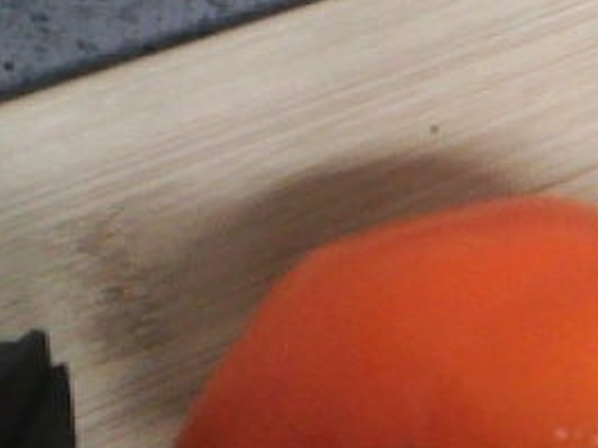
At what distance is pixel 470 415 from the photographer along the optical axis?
9.0cm

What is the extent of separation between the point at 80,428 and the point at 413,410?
61mm

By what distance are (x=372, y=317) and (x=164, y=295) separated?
5.7 centimetres

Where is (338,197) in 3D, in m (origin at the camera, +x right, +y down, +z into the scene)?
(0.005, -0.003, 0.150)

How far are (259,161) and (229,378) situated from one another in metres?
0.052

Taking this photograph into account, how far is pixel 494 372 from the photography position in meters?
0.092

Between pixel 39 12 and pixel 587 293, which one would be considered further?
pixel 39 12

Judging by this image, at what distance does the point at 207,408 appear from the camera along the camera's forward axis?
4.05 inches

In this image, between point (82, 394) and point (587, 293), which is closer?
point (587, 293)

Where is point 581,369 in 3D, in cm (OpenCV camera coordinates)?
(2.3, 1.2, 9.1)

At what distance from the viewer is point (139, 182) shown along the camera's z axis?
0.483 feet

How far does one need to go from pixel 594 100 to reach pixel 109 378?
7.5 cm

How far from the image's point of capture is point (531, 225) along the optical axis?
0.352ft

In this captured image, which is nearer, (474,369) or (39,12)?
(474,369)

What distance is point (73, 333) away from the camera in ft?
0.479

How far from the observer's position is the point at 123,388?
5.76 inches

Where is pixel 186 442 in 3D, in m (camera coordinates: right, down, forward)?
(-0.010, 0.019, 0.103)

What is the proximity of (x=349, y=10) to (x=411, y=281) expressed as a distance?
0.063 metres

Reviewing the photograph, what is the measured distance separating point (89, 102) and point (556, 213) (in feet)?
0.217

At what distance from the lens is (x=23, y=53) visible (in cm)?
16.1

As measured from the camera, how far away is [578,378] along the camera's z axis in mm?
91
